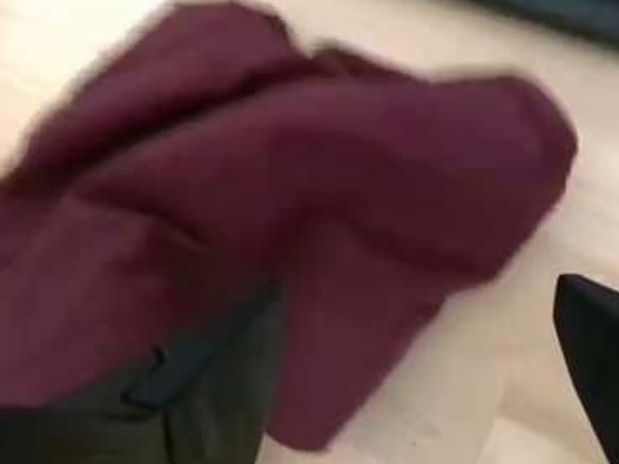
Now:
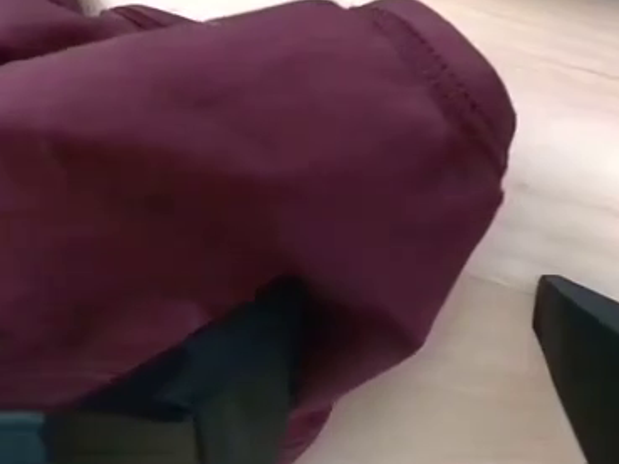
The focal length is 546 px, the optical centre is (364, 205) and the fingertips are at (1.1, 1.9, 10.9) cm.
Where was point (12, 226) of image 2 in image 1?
[272, 182]
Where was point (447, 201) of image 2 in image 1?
[526, 197]
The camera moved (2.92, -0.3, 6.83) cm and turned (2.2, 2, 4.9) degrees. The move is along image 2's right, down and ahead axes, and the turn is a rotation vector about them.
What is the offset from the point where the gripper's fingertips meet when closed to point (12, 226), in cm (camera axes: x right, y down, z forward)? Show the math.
In image 1: (272, 182)
Lens distortion: small
With the camera's turn undone = (272, 182) rotated by (-2.2, -2, -4.9) degrees = (252, 212)
Disparity in x = 252 - 12 = 240 px
Pixels from centre = 252 - 364 = -112 px
Depth = (focal length * move right - pixels from centre * move ahead) / disparity = (546 * 2.92 - (-112) * 6.83) / 240 = (1594.32 - (-764.96)) / 240 = 2359.28 / 240 = 9.8 cm
Right of the camera = (x - centre x) * depth / focal length = (12 - 364) * 9.8 / 546 = -6.3 cm
Down from the camera = (y - centre y) * depth / focal length = (226 - 205) * 9.8 / 546 = 0.4 cm
From the fingertips = (right, down, depth) - fingertips = (-6.3, 0.4, 9.8) - (1.1, 1.9, 10.9) = (-7.4, -1.5, -1.1) cm
Would the fingertips close on that exact spot? no
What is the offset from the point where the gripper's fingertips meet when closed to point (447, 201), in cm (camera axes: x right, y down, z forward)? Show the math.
In image 1: (526, 197)
Lens distortion: small
With the camera's turn undone = (526, 197) rotated by (-2.2, -2, -4.9) degrees = (505, 205)
Disparity in x = 505 - 447 = 58 px
Pixels from centre = 505 - 364 = 141 px
Depth = (focal length * move right - pixels from centre * move ahead) / disparity = (546 * 2.92 - 141 * 6.83) / 58 = (1594.32 - 963.03) / 58 = 631.29 / 58 = 10.9 cm
Right of the camera = (x - centre x) * depth / focal length = (447 - 364) * 10.9 / 546 = 1.7 cm
Down from the camera = (y - centre y) * depth / focal length = (201 - 205) * 10.9 / 546 = -0.1 cm
From the fingertips = (right, down, depth) - fingertips = (1.7, -0.1, 10.9) - (1.1, 1.9, 10.9) = (0.6, -2.0, 0.0) cm
Would the fingertips close on that exact spot? no
